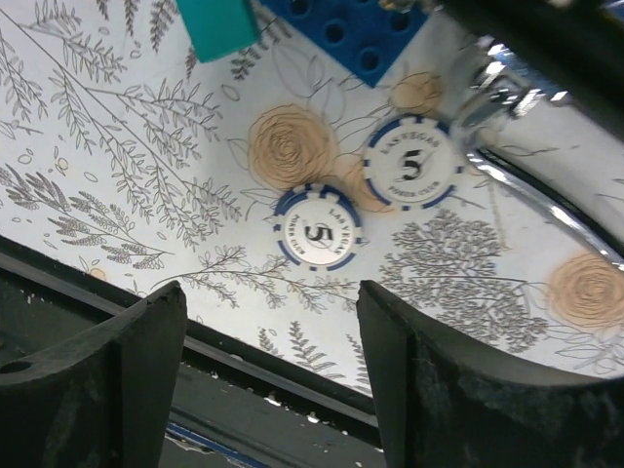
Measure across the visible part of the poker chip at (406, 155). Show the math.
Real size ≈ 4.0 cm
Endpoints: (391, 120), (429, 207)
Size in pixels = √((429 − 391)² + (207 − 120)²) = 95 px
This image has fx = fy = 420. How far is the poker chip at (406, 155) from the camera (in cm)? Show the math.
Depth = focal length × real size ÷ size in pixels = 420 × 4.0 ÷ 95 = 17.7 cm
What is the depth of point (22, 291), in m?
0.266
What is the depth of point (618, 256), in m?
0.166
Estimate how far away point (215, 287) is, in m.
0.230
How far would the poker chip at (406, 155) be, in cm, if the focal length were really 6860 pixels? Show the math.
Depth = focal length × real size ÷ size in pixels = 6860 × 4.0 ÷ 95 = 288.8 cm
